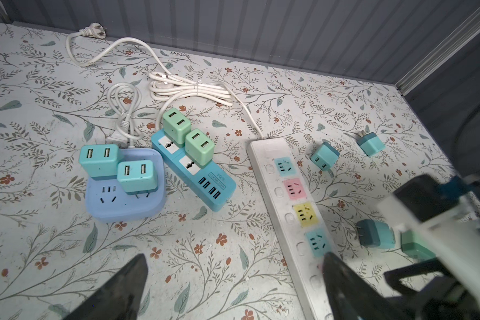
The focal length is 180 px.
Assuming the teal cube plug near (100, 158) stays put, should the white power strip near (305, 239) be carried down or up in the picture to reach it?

Up

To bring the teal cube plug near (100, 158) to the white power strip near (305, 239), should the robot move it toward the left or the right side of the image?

Right

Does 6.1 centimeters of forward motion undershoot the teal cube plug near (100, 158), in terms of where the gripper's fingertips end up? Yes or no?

Yes

